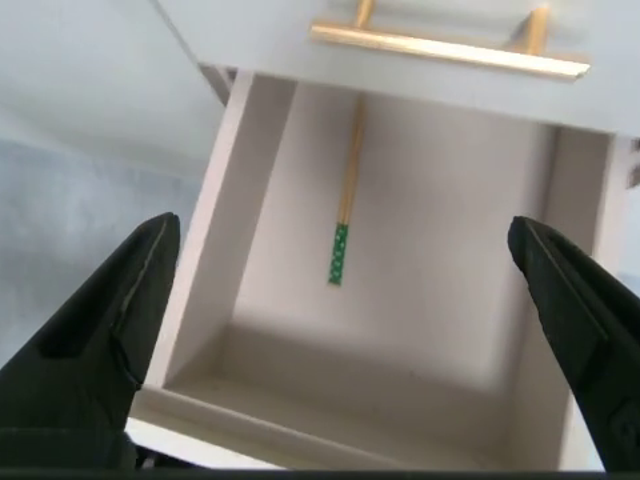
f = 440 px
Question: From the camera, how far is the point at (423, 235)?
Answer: approx. 50.3 cm

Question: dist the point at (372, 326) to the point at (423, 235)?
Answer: approx. 11.8 cm

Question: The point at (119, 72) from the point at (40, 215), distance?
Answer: approx. 69.1 cm

